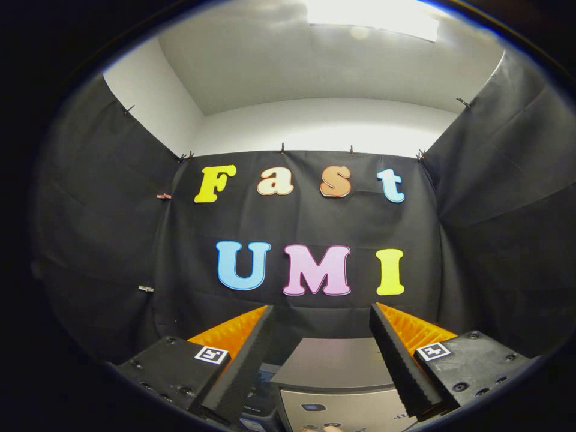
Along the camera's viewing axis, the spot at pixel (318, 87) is 202 cm out.
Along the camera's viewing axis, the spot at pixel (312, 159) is 130 cm out.
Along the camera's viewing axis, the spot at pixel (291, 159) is 132 cm out.
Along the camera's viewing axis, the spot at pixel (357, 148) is 161 cm out.
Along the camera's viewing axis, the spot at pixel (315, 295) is 92 cm out.
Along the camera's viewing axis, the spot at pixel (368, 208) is 110 cm out.
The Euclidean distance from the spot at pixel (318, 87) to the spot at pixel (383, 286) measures 264 cm.
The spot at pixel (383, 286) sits 89 cm from the camera.
